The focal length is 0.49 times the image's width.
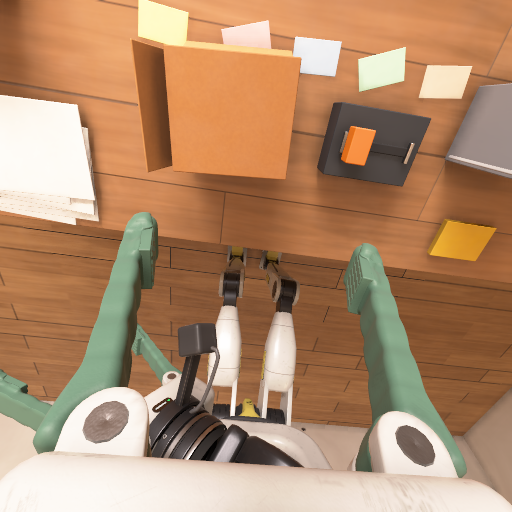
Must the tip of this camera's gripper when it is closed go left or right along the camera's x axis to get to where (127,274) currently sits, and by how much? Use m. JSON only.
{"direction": "left", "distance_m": 0.056}

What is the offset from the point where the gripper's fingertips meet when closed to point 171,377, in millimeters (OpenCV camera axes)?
(-88, 131, 100)

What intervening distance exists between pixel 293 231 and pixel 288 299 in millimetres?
407

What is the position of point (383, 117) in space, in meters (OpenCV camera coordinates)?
(0.219, -0.238, 0.455)

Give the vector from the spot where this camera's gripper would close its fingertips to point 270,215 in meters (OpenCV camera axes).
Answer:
(0.033, -0.088, 0.429)

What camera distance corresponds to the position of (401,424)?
0.072 m

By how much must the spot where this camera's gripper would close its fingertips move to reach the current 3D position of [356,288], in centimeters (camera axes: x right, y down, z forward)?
(5.5, 2.2, -3.1)

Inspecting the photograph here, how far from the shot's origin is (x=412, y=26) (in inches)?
17.42

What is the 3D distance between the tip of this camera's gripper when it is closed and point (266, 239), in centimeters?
46.2

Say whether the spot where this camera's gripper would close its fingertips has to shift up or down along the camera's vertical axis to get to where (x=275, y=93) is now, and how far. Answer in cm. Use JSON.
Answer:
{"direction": "up", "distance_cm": 22.0}

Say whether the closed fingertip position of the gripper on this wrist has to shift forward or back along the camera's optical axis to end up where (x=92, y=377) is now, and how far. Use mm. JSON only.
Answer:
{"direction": "back", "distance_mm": 104}

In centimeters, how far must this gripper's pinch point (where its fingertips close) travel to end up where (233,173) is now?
27.7

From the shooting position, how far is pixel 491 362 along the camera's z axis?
1965mm

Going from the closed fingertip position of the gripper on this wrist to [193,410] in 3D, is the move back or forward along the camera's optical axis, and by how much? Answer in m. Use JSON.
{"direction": "forward", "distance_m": 0.040}

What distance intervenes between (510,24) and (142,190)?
2.379ft

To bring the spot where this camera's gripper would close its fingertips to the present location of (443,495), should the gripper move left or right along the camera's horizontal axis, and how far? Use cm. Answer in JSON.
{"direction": "right", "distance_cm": 3.6}

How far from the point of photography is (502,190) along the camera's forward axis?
579 millimetres

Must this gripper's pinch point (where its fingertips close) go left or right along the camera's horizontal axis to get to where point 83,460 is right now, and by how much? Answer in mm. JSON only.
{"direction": "left", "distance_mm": 31}

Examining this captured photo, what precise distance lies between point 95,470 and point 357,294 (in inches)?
5.20

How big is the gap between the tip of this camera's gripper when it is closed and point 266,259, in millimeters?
1260
